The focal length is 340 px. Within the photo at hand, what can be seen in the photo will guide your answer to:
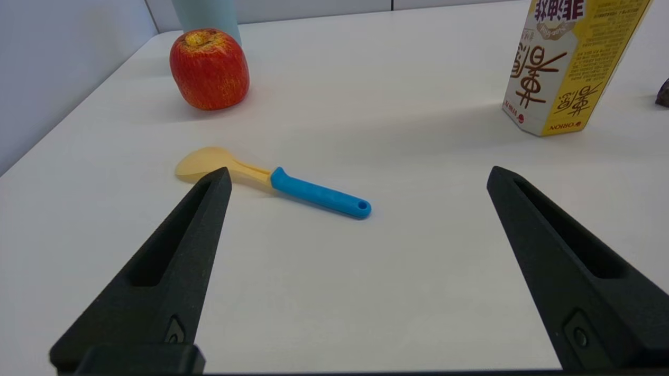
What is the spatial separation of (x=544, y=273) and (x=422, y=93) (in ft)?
0.995

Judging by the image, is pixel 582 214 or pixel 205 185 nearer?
pixel 205 185

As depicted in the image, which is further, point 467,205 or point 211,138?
point 211,138

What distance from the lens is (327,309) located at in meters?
0.190

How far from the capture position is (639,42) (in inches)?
15.97

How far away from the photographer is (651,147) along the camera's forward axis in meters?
0.264

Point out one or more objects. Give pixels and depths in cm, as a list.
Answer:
- apple [209, 69]: 33.3 cm
- blue-handled spoon [275, 180]: 25.7 cm

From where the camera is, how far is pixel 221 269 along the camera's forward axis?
0.218 metres

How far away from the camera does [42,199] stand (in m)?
0.288

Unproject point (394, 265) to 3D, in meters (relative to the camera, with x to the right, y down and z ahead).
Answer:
(0.037, 0.048, 0.207)

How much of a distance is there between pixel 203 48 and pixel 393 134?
0.659ft

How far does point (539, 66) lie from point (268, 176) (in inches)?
8.97

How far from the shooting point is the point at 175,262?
0.255ft

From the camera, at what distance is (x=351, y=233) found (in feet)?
0.752

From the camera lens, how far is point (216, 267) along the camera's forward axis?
8.62 inches

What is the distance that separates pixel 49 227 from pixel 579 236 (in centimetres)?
33.2

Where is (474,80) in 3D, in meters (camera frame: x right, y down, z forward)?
(0.154, -0.119, 0.374)

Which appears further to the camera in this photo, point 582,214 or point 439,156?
point 439,156
